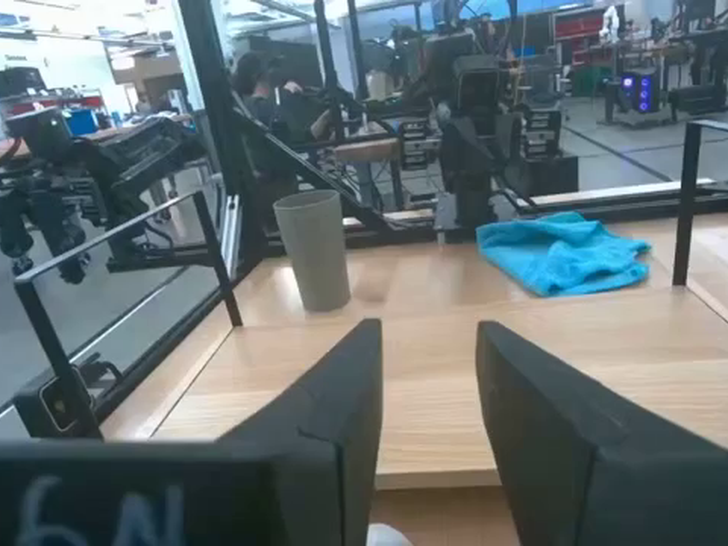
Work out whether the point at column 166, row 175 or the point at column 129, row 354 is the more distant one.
the point at column 166, row 175
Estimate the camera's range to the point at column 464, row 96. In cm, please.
roughly 54.3 cm
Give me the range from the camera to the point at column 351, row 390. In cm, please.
roughly 7.6 cm
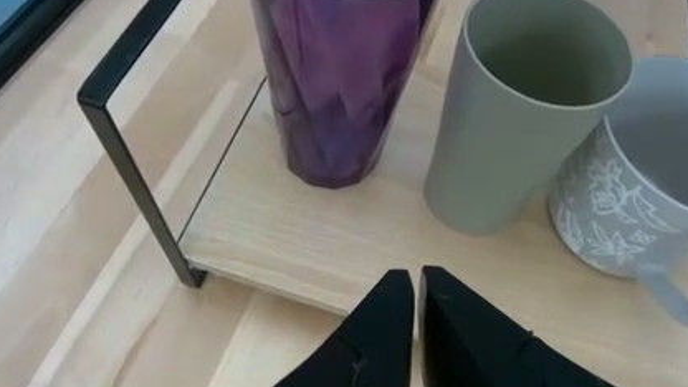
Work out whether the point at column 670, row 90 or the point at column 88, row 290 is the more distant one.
the point at column 88, row 290
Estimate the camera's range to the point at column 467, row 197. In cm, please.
roughly 28.7 cm
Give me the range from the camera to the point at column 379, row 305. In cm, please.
roughly 8.5 cm
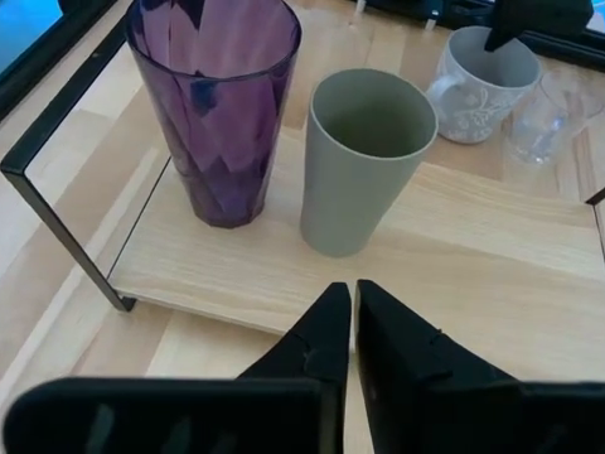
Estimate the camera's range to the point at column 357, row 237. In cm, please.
roughly 30.0 cm
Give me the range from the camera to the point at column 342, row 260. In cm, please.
roughly 32.7 cm
